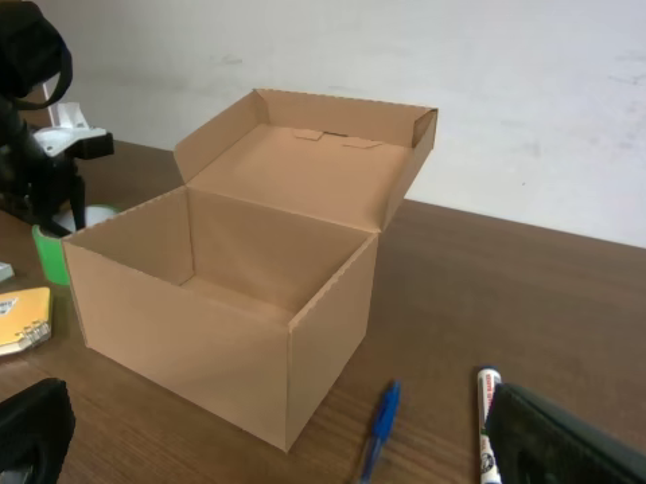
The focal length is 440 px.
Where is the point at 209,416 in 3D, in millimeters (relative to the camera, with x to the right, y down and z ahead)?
(-79, 121, 296)

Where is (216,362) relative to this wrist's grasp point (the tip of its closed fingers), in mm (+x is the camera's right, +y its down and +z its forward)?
(-57, 40, 171)

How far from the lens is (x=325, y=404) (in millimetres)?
314

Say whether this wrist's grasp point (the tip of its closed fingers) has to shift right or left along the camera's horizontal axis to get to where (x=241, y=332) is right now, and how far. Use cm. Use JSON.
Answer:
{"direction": "left", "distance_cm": 3.6}

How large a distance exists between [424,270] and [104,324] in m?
0.32

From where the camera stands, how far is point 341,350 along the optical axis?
32.6 cm

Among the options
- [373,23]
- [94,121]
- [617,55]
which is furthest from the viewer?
[94,121]

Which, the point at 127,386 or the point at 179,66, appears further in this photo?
the point at 179,66

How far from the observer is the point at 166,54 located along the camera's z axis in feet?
2.37

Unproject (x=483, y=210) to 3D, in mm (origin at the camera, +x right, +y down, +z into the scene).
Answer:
(214, -42, 608)

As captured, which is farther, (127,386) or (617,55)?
(617,55)

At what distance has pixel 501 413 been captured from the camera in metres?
0.09

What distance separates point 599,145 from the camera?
1.705 feet

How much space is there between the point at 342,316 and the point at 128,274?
0.14 meters

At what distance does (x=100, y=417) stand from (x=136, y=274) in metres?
0.11

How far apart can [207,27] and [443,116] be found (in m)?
0.39

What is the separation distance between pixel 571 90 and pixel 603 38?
0.181 ft

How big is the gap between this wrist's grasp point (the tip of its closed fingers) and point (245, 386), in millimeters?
180

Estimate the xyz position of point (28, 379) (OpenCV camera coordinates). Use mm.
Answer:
(-224, 106, 311)

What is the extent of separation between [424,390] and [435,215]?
12.42 inches

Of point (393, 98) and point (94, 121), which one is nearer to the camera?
point (393, 98)

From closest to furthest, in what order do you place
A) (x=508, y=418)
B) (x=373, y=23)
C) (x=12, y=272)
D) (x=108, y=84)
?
(x=508, y=418), (x=12, y=272), (x=373, y=23), (x=108, y=84)

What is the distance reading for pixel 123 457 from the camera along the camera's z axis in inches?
10.36

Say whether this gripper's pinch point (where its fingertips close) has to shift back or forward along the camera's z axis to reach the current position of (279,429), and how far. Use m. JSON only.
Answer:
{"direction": "forward", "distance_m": 0.173}

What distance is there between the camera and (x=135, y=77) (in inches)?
30.39

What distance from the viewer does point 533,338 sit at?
393 mm

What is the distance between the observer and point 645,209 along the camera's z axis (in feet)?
1.73
